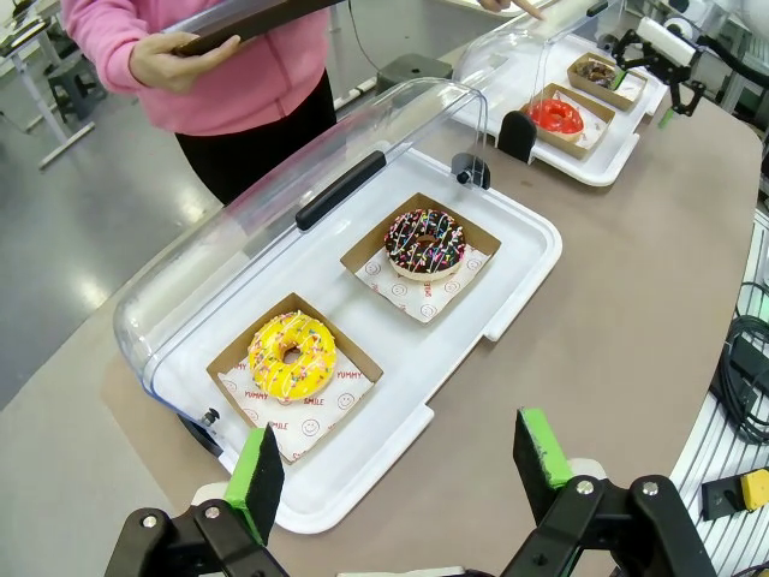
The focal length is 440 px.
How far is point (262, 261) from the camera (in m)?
0.328
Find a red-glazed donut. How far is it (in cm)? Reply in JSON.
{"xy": [550, 114], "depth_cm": 61.3}
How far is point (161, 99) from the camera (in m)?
0.548
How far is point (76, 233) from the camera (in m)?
1.730
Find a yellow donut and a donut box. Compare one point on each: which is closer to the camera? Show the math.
Yellow donut: pixel (300, 379), depth ≈ 42.1 cm
Donut box: pixel (623, 99), depth ≈ 65.4 cm
Compare the depths: 42.1 < 65.4
Closer to the camera: yellow donut
